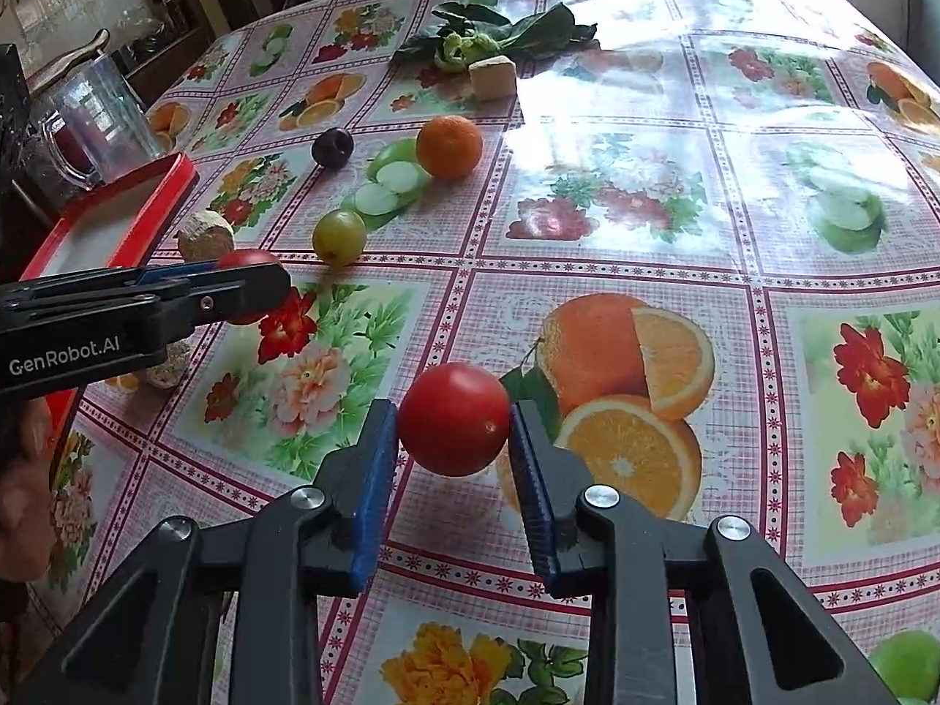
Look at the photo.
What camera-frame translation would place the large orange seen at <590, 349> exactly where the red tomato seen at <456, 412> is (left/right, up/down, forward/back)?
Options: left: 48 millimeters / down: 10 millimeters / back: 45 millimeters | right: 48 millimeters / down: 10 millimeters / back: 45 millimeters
left: 48 millimeters / down: 10 millimeters / back: 45 millimeters
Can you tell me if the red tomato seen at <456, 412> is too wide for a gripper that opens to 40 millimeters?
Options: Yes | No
No
